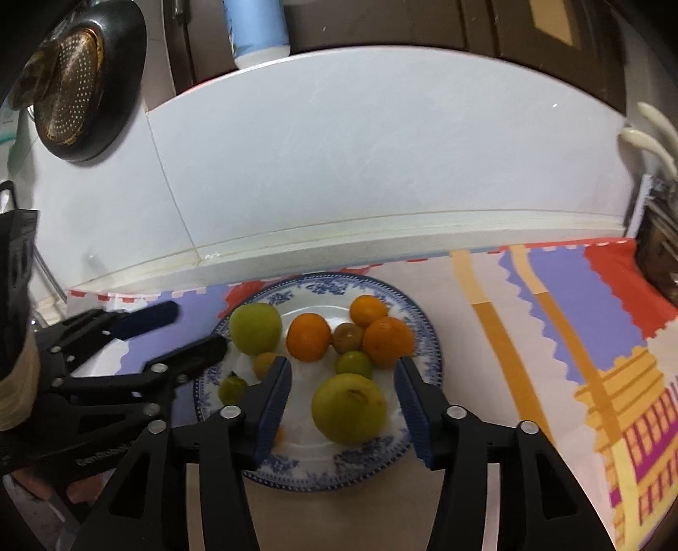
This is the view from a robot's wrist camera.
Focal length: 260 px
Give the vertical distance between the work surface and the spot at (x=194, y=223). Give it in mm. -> 86 mm
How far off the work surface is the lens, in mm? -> 191 mm
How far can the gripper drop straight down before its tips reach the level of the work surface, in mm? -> 76 mm
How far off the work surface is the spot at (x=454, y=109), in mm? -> 175 mm
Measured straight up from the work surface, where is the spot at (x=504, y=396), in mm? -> 0 mm
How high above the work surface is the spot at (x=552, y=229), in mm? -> 38 mm
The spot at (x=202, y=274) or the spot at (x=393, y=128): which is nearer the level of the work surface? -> the spot at (x=202, y=274)
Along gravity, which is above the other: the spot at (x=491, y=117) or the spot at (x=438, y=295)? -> the spot at (x=491, y=117)
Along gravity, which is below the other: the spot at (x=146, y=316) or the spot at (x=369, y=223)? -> the spot at (x=369, y=223)
